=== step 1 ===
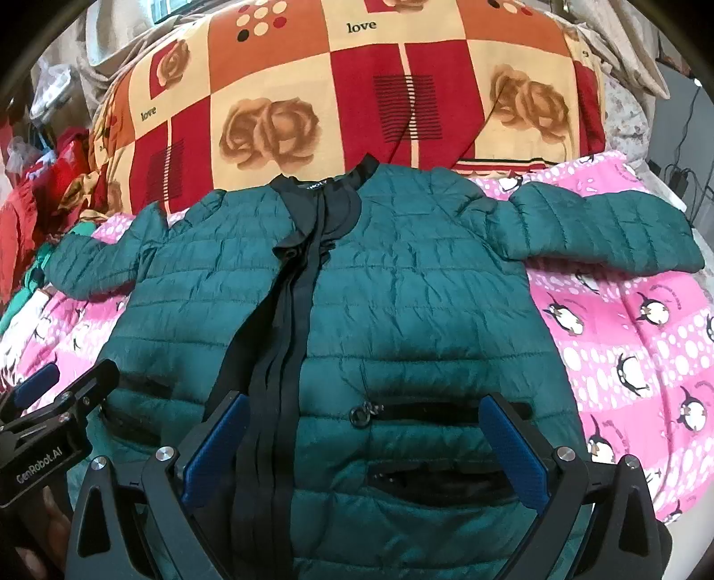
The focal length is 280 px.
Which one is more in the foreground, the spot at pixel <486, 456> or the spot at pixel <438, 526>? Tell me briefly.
The spot at pixel <438, 526>.
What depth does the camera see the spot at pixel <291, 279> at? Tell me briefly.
Roughly 24.2 cm from the viewpoint.
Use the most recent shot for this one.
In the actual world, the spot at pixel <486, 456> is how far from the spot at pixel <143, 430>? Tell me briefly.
roughly 25.2 cm
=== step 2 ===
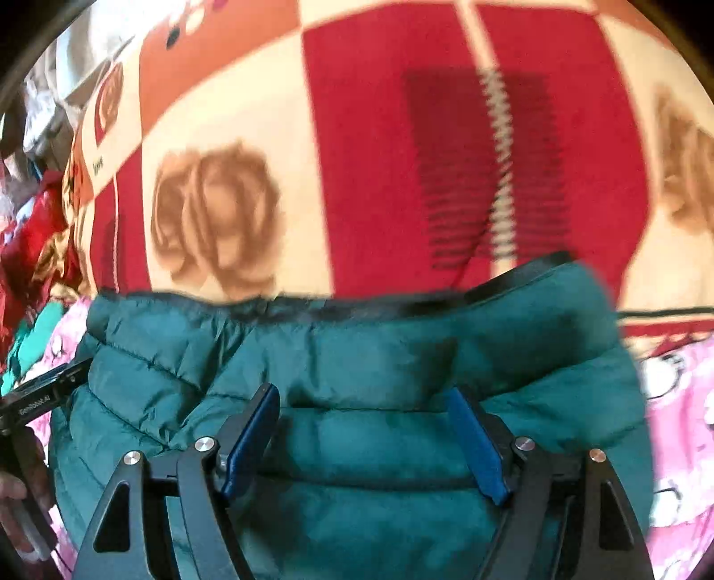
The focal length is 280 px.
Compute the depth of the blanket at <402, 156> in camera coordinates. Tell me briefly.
Its depth is about 15.6 cm.
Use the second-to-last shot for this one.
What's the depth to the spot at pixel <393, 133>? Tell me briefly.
Roughly 39.0 cm.
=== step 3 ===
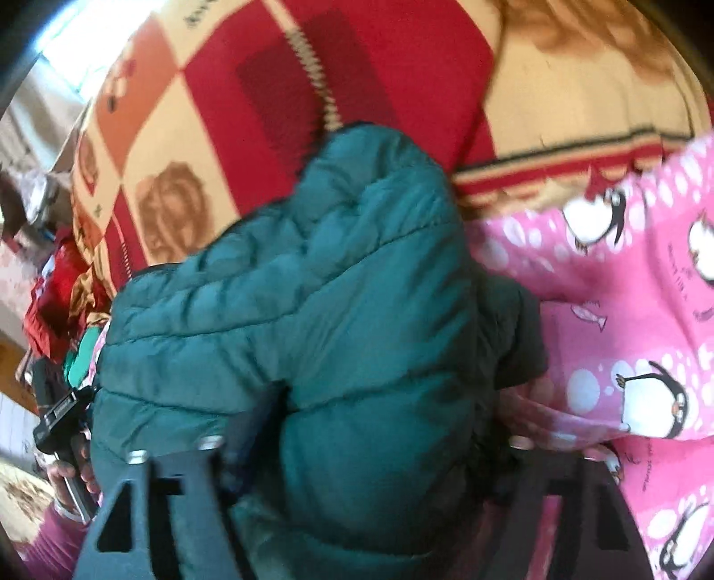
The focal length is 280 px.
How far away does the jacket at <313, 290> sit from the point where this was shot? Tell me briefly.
11.4 cm or so.
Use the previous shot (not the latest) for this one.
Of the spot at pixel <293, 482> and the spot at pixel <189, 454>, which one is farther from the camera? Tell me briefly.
the spot at pixel <293, 482>
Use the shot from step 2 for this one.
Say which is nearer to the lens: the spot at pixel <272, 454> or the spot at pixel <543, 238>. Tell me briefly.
It looks like the spot at pixel <272, 454> is nearer.
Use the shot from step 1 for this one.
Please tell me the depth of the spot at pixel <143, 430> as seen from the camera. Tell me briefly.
It's roughly 15.7 cm from the lens.
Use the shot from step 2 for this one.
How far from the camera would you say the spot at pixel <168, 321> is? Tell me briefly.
About 14.6 cm from the camera.
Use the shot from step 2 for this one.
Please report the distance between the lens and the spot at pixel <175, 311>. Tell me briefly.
Looks like 15.3 cm.
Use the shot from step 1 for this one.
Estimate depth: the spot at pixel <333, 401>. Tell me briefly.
I'd estimate 17.2 cm.
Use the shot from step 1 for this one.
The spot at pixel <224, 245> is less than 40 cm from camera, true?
Yes
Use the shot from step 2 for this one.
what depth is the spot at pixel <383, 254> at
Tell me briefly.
It's about 18.3 cm away.
